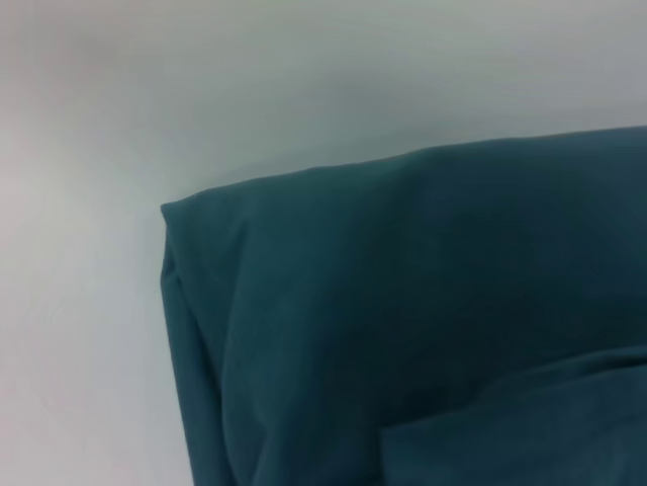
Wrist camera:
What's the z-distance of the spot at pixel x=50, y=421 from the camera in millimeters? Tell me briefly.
Looks like 236 mm.

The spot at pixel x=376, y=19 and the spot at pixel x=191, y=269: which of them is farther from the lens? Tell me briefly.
The more distant is the spot at pixel x=376, y=19.

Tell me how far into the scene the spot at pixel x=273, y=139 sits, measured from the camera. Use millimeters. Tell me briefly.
About 277 mm.

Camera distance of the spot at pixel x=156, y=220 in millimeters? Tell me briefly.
261 mm.

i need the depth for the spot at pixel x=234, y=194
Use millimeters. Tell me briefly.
The depth is 249 mm.

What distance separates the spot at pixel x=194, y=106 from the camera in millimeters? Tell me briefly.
Somewhere near 277 mm.

